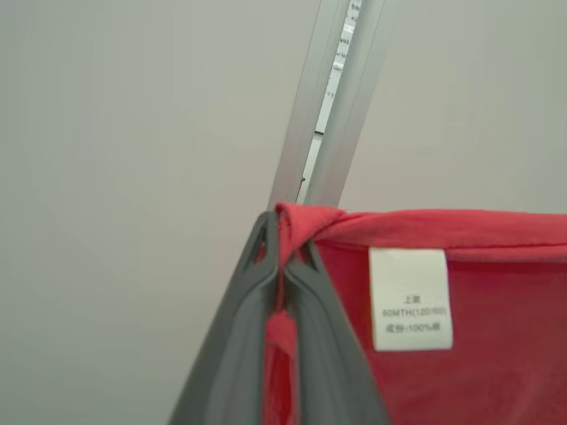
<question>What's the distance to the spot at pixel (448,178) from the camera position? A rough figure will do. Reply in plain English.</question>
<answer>The spot at pixel (448,178) lies at roughly 425 mm from the camera.</answer>
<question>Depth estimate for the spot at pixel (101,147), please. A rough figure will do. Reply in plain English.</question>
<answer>The spot at pixel (101,147) appears at a camera distance of 317 mm.</answer>
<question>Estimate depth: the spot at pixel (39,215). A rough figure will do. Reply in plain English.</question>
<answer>The range from the camera to the spot at pixel (39,215) is 307 mm.</answer>
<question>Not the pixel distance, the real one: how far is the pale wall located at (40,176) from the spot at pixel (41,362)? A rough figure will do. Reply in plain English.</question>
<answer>The Euclidean distance from the pale wall located at (40,176) to the spot at pixel (41,362) measures 206 mm.</answer>
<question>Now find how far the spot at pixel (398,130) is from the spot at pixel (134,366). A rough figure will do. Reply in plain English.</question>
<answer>The estimated distance from the spot at pixel (398,130) to the spot at pixel (134,366) is 415 mm.</answer>
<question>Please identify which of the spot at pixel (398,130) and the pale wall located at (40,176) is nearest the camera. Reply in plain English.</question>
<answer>Of the two, the spot at pixel (398,130) and the pale wall located at (40,176), the one nearest the camera is the pale wall located at (40,176).</answer>
